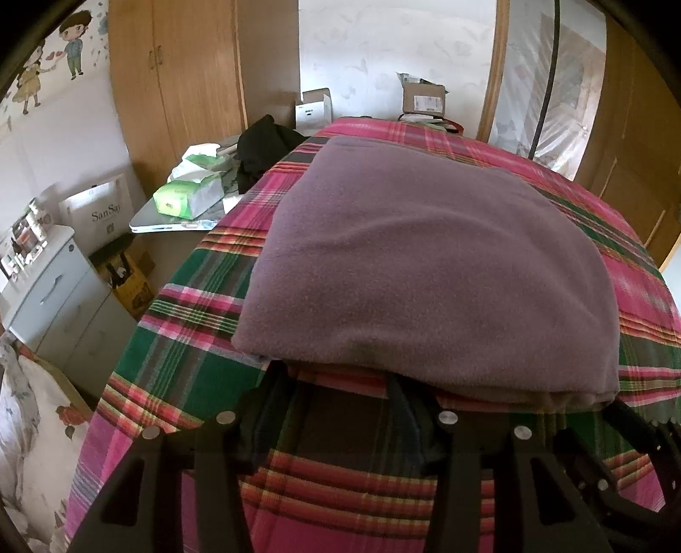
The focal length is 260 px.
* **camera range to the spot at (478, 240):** 11.9 cm
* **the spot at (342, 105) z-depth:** 118.8 cm
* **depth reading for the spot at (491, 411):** 10.9 cm
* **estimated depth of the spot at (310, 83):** 113.2 cm
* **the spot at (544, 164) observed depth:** 124.7 cm
